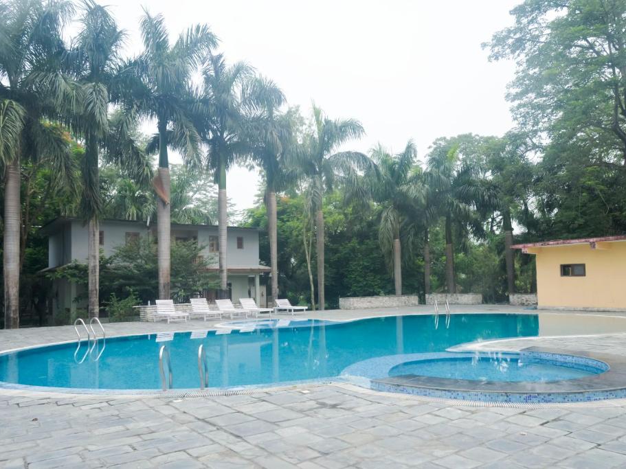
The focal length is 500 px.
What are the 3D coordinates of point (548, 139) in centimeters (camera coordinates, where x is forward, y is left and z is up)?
(2399, -1132, 455)

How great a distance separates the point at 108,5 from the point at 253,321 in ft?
42.9

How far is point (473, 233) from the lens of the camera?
92.2 feet

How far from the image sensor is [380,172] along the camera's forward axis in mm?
26288

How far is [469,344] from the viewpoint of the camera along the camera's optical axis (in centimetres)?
1197

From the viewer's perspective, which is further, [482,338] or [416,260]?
[416,260]

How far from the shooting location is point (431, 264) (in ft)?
115

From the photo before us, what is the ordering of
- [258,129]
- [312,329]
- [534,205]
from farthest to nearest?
[534,205]
[258,129]
[312,329]

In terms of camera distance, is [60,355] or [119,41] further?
[119,41]

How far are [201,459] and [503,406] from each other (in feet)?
11.7

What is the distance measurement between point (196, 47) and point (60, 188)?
25.4 ft

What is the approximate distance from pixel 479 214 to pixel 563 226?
422cm

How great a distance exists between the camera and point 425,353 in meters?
10.7

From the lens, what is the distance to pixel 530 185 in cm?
2375

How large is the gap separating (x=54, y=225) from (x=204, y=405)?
22.9m

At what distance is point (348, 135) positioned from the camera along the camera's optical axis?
999 inches

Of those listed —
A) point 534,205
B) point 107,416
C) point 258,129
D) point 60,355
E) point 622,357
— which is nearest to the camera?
point 107,416

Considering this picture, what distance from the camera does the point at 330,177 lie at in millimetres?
25038

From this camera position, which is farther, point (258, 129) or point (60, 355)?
point (258, 129)

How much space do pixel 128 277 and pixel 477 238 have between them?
61.0ft

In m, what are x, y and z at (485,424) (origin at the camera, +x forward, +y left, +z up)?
(5.08, -1.75, -1.93)

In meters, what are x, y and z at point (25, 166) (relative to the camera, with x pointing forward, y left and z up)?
(23.38, 13.30, 3.14)

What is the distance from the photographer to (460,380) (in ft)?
23.1
